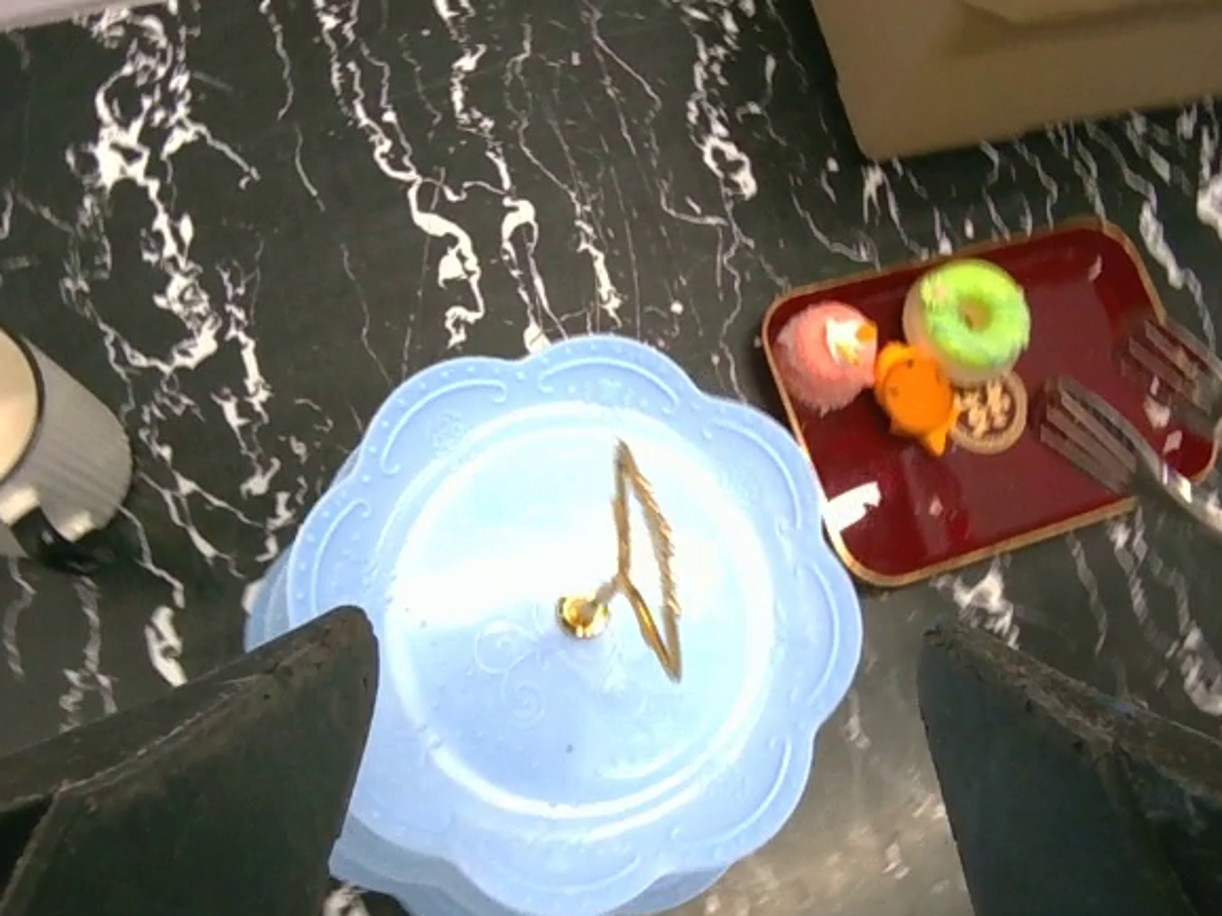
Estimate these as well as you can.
Operator: Of the green toy donut and the small orange toy, which object has the smaller physical size?
Robot: the small orange toy
Operator: In the image, is the dark red tray at [969, 505] down or up with respect to the green toy donut?
Robot: down
Operator: Hey, how would you shift the dark red tray at [969, 505] so it ends up where the small orange toy at [914, 391] is? Use the camera's left/right, up/down and forward/back. Measure in mm.
Robot: left: 35 mm, up: 61 mm, back: 16 mm
